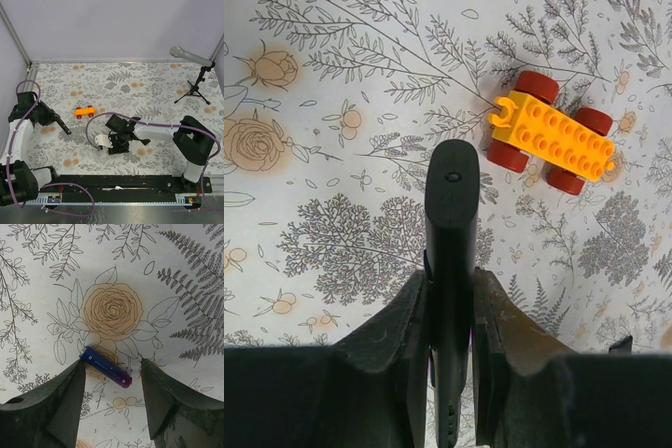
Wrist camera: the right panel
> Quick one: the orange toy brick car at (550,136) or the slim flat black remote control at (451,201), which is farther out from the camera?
The orange toy brick car
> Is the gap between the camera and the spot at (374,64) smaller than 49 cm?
Yes
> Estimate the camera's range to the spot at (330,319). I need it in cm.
26.6 cm
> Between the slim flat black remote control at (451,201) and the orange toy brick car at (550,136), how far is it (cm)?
17.9 cm
